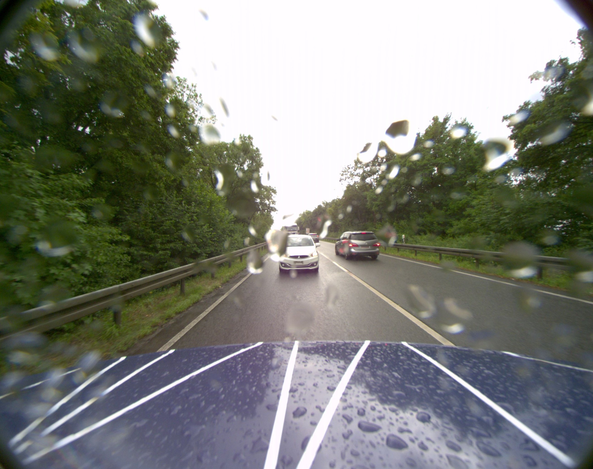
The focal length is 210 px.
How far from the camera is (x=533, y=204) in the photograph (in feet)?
29.3

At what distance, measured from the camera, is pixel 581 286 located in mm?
6193

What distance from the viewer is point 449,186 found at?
17.8m

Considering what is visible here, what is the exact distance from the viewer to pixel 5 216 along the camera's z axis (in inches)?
145

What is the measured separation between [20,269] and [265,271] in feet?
22.5

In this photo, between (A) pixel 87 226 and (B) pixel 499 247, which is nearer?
(A) pixel 87 226

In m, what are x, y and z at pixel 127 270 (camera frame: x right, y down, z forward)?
(-4.94, 0.98, 6.03)

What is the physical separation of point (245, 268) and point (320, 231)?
165 feet

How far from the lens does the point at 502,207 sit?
1024cm

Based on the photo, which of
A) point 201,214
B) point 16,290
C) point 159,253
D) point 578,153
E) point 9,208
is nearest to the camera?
point 16,290

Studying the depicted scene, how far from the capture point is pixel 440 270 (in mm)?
8479

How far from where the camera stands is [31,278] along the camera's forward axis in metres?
3.23

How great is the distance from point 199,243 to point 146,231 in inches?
70.6

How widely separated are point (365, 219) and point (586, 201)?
29.6 metres

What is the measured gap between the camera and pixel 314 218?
71.5 metres

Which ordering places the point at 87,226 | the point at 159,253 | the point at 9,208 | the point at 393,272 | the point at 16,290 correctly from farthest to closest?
the point at 393,272 > the point at 159,253 > the point at 87,226 > the point at 9,208 > the point at 16,290

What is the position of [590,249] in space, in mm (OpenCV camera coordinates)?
(9511, 406, 6771)

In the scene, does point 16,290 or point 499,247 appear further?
point 499,247

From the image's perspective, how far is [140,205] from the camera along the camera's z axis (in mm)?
7741

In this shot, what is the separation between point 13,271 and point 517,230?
15.5 metres

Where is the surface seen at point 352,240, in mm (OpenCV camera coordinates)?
(2785, 192, 10489)

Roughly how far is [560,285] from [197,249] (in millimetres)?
11803

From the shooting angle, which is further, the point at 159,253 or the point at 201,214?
the point at 201,214
